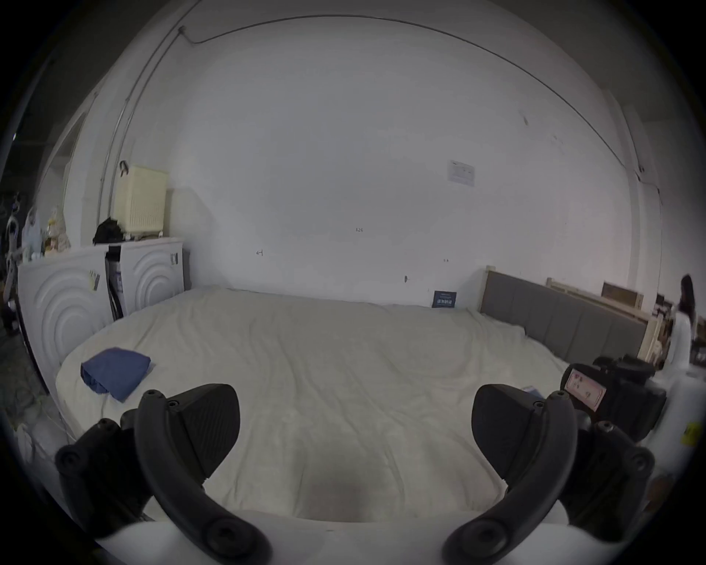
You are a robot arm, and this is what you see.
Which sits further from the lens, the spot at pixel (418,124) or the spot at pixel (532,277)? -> The spot at pixel (532,277).
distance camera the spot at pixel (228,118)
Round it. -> About 1.1 metres from the camera.
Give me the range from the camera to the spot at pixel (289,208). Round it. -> About 1.3 metres from the camera.
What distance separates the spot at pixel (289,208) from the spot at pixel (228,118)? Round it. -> About 1.0 metres, straight-line.
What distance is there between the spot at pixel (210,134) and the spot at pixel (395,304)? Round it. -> Estimated: 1.9 metres.
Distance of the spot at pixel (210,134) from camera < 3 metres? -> Yes
